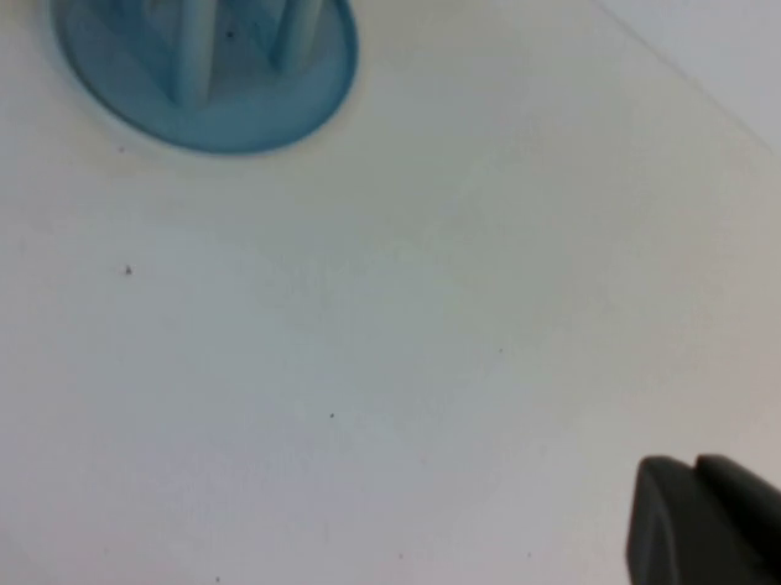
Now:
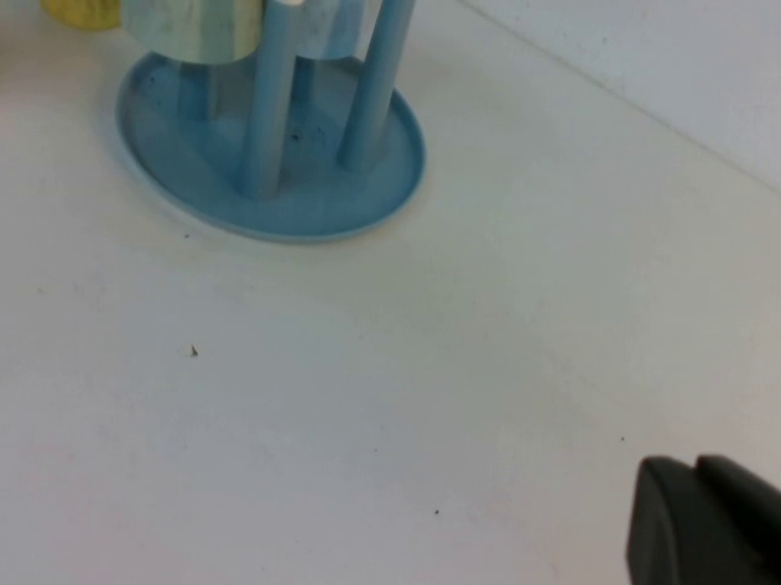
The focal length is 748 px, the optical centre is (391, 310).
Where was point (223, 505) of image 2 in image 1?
[153, 406]
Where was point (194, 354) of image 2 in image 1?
[128, 272]
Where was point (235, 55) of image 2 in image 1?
out of view
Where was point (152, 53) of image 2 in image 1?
out of view
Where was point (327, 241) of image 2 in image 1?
[255, 154]
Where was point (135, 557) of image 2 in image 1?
[79, 449]
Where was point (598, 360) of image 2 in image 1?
[497, 275]
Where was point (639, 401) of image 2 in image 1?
[527, 314]
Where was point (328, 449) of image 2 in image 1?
[245, 358]
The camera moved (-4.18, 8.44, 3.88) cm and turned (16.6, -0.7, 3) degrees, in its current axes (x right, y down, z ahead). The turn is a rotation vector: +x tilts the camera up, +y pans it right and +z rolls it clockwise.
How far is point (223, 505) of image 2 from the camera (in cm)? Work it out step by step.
In image 1: (153, 406)
Lens distortion: small
Corrected for the turn = (153, 406) rotated by (-16.6, 0.7, -3) degrees = (155, 654)
Disparity in y = 654 - 505 = 149 px
Pixels from centre = 654 - 310 = 344 px
Depth = (focal length * move down - pixels from centre * move ahead) / disparity = (748 * 8.44 - 344 * 3.88) / 149 = (6313.12 - 1334.72) / 149 = 4978.4 / 149 = 33.4 cm
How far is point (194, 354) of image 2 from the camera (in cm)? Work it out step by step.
In image 1: (128, 272)
Lens distortion: small
Corrected for the turn = (128, 272) rotated by (-16.6, 0.7, -3) degrees = (135, 506)
Disparity in y = 506 - 354 = 152 px
Pixels from centre = 506 - 310 = 196 px
Depth = (focal length * move down - pixels from centre * move ahead) / disparity = (748 * 8.44 - 196 * 3.88) / 152 = (6313.12 - 760.48) / 152 = 5552.64 / 152 = 36.5 cm
